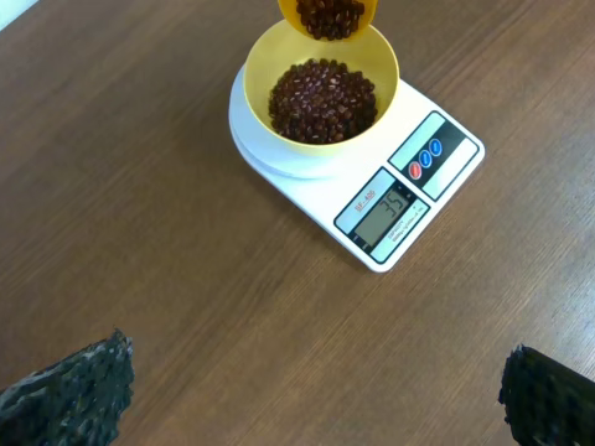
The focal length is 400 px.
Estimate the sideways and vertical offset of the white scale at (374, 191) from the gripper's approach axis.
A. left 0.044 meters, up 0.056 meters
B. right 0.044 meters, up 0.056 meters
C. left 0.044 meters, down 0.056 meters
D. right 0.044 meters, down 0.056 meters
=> D
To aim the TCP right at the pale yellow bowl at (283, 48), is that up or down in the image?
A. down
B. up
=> B
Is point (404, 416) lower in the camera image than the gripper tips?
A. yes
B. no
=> A
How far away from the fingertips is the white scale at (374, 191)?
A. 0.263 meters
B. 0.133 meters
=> A
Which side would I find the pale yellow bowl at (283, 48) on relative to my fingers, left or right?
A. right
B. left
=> B
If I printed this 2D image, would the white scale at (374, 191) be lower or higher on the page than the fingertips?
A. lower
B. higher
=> B
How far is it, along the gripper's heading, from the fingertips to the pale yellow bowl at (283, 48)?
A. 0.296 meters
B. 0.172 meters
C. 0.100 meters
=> A
